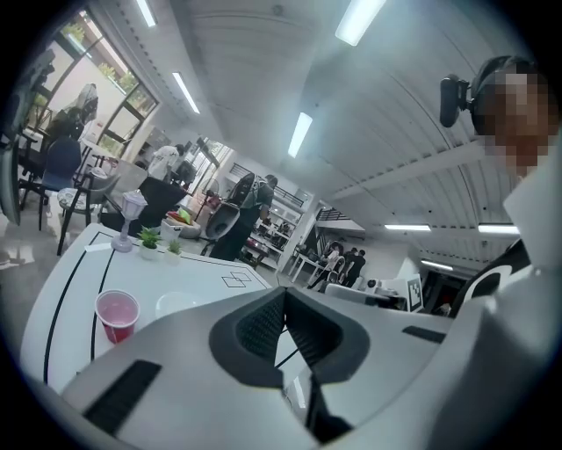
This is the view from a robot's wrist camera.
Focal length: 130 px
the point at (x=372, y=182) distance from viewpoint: 2.320 metres.
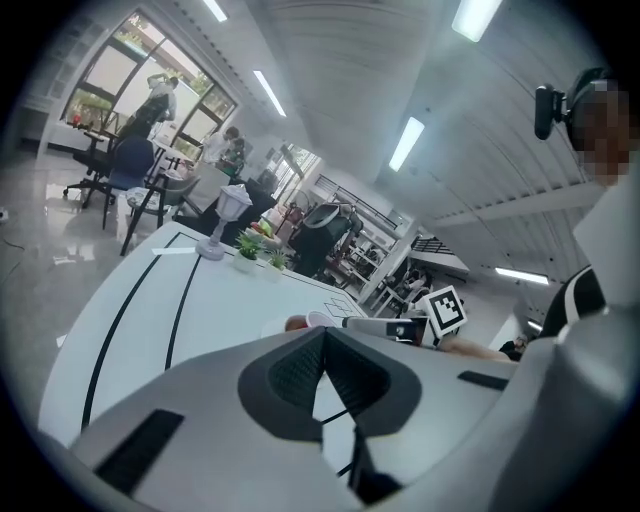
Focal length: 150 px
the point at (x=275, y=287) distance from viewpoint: 0.414 metres.
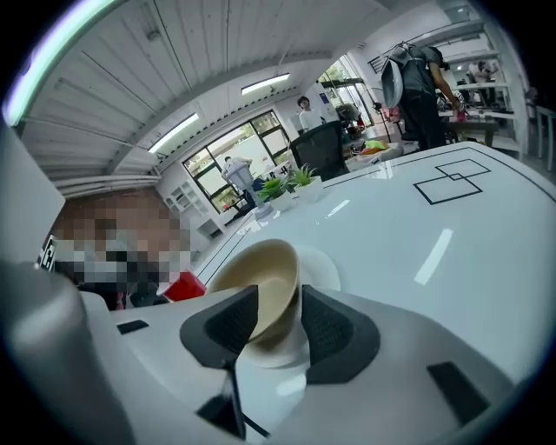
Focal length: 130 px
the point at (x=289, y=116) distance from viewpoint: 3.663 metres.
